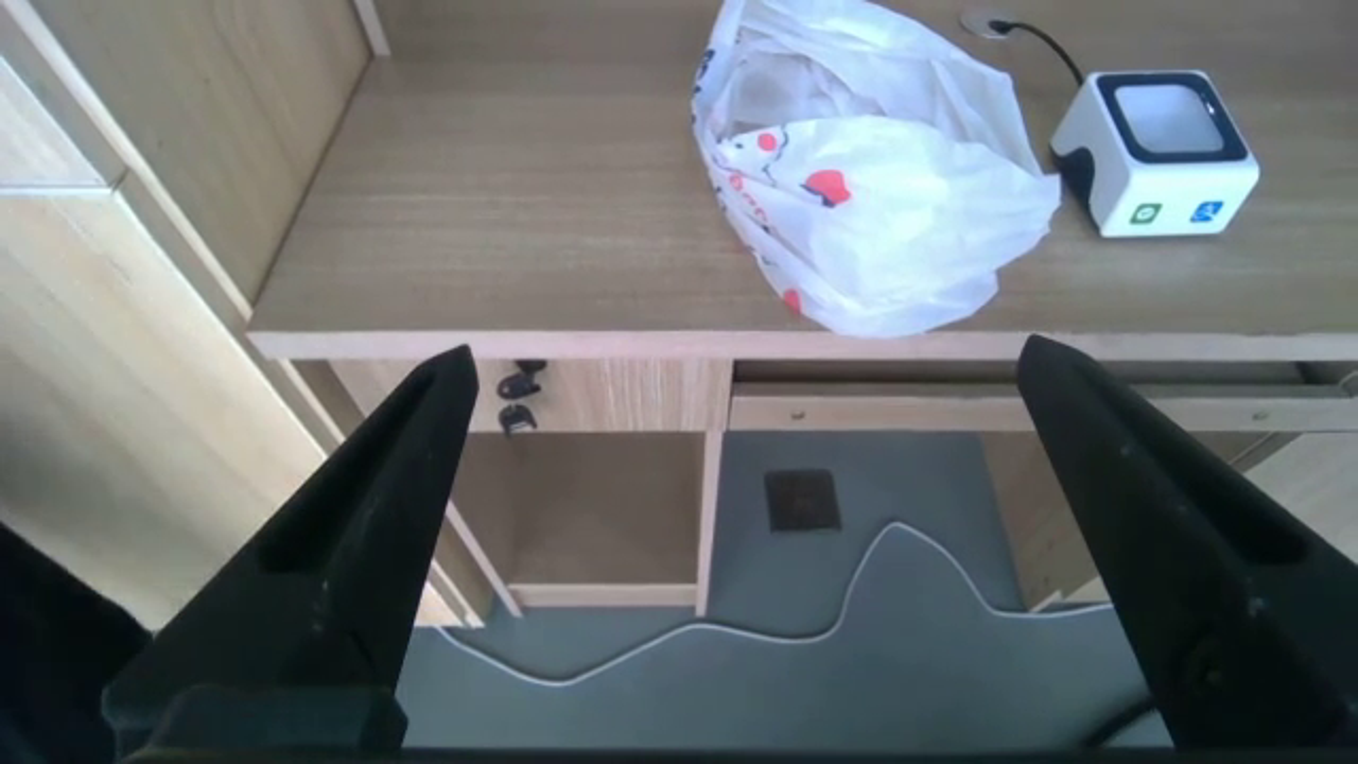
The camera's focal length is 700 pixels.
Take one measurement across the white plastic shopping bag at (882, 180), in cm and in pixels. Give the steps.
True size ≈ 24.2 cm
Endpoints: (698, 73), (1013, 257)
Size in the image = √((1013 − 698)² + (257 − 73)²) = 365 px
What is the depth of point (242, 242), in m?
0.446
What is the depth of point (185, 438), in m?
0.547
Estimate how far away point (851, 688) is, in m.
0.964
